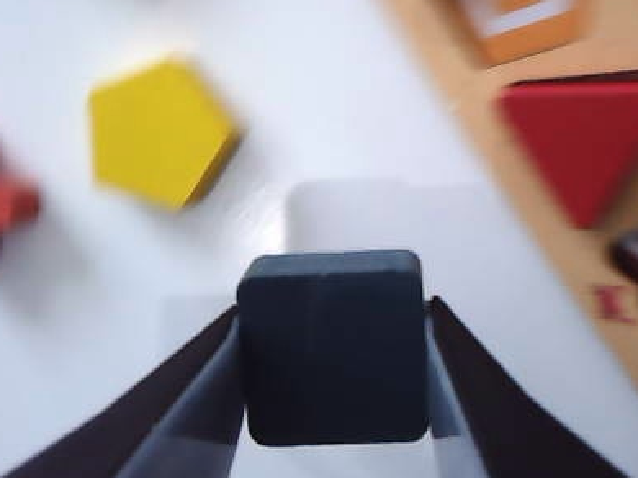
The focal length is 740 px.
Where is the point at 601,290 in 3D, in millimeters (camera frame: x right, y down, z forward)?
(67, 12, 173)

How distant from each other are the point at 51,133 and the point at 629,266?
5.99 inches

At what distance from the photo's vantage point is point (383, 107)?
177 millimetres

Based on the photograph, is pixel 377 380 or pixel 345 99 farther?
pixel 345 99

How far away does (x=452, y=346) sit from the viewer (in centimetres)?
11.5

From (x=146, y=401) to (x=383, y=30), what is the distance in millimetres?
105

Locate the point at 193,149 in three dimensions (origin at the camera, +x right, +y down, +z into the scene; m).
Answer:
(-0.030, -0.021, 0.181)

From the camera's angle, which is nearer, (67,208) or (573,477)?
(573,477)

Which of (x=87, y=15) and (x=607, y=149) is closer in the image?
(x=607, y=149)

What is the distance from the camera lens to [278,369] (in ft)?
0.418

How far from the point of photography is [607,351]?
0.177 metres

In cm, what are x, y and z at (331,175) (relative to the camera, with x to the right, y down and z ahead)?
(0.3, -1.6, 18.4)

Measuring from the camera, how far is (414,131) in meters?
0.177

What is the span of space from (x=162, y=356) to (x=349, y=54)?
9.7 centimetres

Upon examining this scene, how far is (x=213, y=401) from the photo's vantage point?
4.60 inches

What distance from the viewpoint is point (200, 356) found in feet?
0.390

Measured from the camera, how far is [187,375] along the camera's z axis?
0.113m

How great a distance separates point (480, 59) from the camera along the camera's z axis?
0.166 metres

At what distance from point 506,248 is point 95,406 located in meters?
0.123

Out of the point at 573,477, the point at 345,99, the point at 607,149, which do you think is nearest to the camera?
the point at 573,477

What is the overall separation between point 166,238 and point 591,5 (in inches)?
4.74

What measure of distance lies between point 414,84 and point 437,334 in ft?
0.249

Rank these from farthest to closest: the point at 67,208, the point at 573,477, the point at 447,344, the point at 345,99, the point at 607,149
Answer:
the point at 67,208 → the point at 345,99 → the point at 607,149 → the point at 447,344 → the point at 573,477
